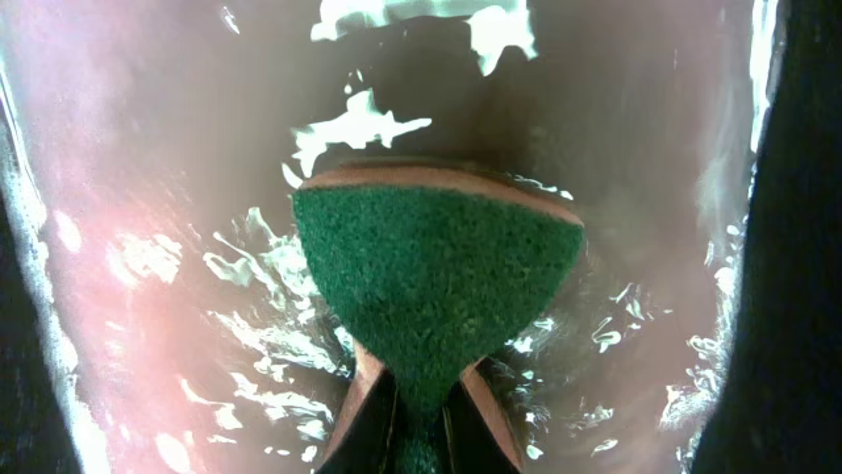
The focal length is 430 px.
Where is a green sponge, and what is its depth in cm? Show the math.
Position in the image: (440, 262)
Edge pixels: (357, 185), (510, 338)
Span in pixels = √((510 - 357)² + (338 - 185)²) = 216 px
Physical span ≈ 3.9 cm
Depth = focal length × physical span / span in pixels = 430 × 3.9 / 216 = 7.8 cm
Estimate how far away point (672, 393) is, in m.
0.112
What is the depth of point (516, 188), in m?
0.094
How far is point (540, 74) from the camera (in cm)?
9.2
